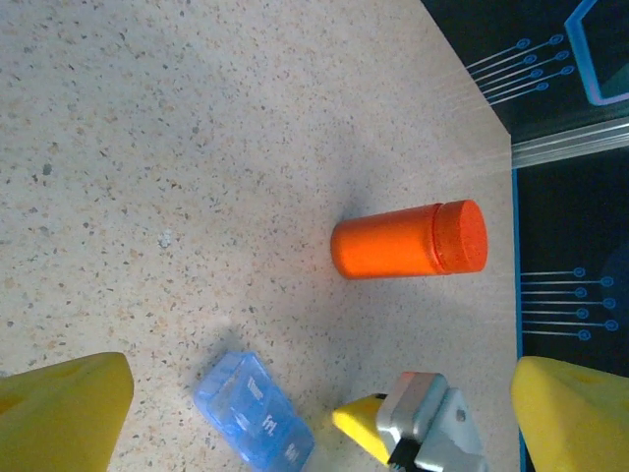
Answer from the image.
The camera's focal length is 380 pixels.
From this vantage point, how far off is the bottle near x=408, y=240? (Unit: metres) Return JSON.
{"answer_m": 0.268}
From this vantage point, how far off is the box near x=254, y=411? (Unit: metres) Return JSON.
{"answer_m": 0.215}
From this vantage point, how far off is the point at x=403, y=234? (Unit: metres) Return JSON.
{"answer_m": 0.270}
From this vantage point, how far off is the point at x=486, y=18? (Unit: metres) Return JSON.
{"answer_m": 0.528}
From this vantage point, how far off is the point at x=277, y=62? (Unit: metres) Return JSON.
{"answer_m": 0.294}
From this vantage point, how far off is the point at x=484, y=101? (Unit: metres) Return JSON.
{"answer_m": 0.670}
